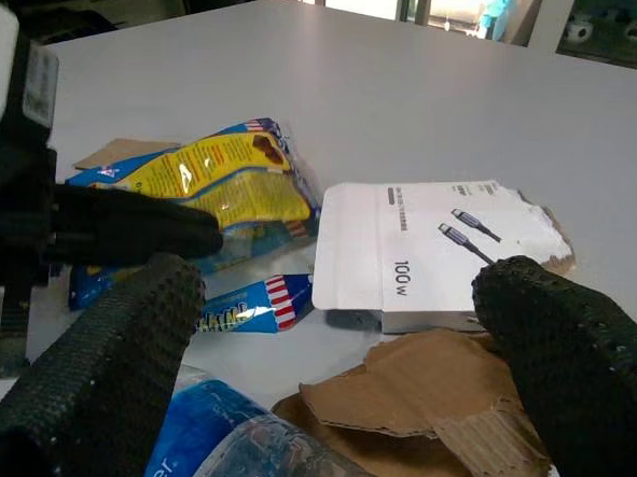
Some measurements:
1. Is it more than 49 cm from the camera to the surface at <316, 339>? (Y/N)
N.
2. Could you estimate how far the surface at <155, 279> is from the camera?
8.2 cm.
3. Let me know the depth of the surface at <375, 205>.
23.7 cm.
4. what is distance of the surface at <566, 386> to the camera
7.4 cm.
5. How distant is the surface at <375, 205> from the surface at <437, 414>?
12.5 cm.
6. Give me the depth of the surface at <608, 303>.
7.4 cm.
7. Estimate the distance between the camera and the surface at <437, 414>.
13.5 cm.
